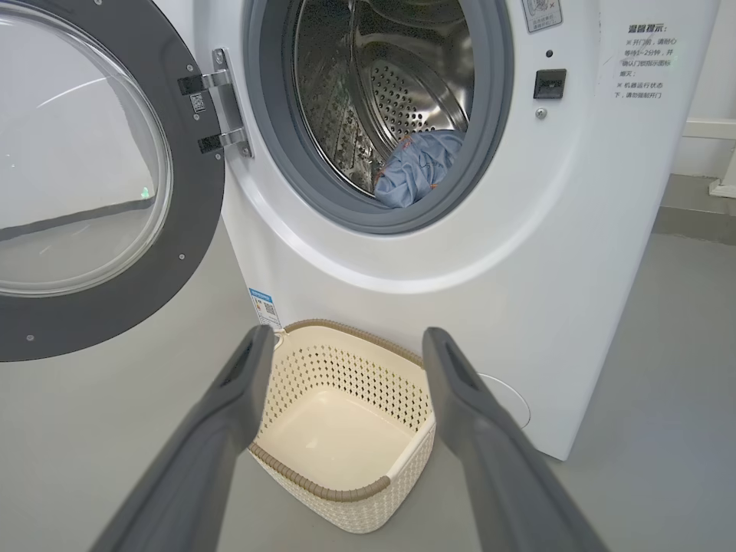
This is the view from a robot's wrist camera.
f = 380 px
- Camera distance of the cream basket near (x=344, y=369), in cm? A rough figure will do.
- 62 centimetres or so.
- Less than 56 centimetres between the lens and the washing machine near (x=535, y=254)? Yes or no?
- Yes
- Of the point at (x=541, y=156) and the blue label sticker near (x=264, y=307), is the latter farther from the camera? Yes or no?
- Yes
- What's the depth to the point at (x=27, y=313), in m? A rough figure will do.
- About 0.39 metres.
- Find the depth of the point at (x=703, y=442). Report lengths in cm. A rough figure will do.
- Estimated at 53 centimetres.
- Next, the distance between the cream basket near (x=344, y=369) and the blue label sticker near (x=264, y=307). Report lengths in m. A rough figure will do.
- 0.22 metres
